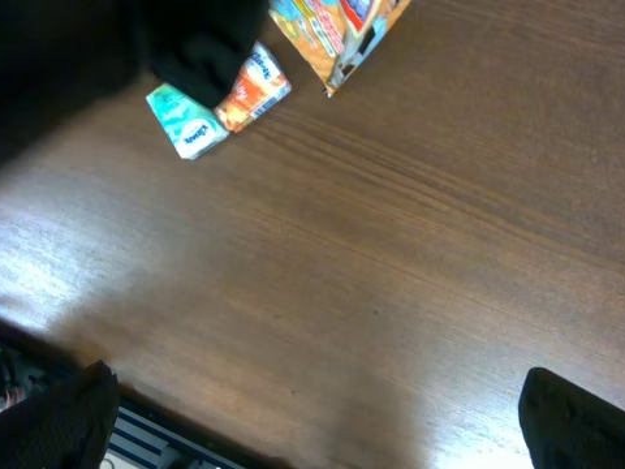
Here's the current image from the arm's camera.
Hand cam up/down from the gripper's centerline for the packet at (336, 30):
up
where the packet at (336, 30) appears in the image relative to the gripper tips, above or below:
above
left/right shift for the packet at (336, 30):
right: 1.6 cm
